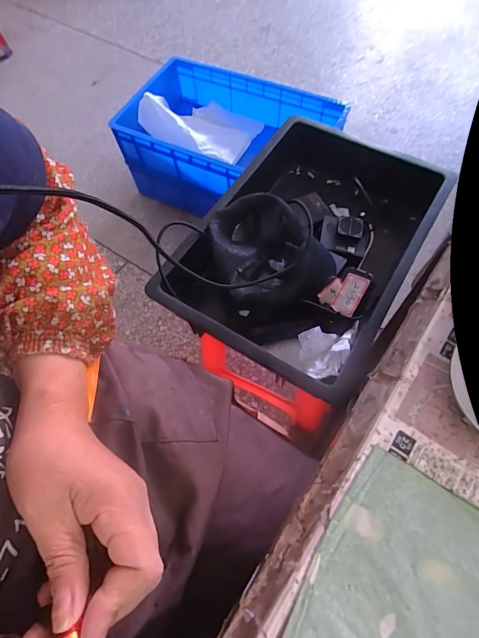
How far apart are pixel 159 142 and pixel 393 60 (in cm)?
145.7

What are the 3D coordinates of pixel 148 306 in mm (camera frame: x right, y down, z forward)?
(-303, -42, 1179)

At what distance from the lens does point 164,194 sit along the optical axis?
1.34 metres

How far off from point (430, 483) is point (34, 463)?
0.815 ft

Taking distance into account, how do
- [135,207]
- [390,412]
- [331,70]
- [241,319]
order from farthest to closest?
1. [331,70]
2. [135,207]
3. [241,319]
4. [390,412]

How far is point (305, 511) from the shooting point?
24.4 centimetres

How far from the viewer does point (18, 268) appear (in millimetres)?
271

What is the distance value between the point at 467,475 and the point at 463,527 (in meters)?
0.03

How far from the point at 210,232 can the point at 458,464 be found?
42.5cm

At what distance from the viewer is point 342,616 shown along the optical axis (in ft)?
0.68

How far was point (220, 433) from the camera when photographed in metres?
0.36

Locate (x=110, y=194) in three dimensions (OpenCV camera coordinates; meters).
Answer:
(-0.511, -0.497, 1.410)

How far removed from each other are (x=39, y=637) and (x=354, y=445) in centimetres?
21.8

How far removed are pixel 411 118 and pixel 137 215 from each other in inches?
49.09

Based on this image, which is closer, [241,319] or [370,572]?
[370,572]

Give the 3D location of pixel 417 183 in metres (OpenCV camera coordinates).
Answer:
(0.312, -0.238, 0.622)

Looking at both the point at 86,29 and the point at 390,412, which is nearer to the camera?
the point at 390,412

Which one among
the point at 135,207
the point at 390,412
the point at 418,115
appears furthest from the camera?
the point at 418,115

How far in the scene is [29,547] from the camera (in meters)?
0.24

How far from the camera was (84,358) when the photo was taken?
0.29m

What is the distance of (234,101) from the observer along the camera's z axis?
129.8cm

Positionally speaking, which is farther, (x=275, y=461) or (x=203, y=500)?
(x=275, y=461)

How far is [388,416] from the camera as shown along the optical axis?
0.25m
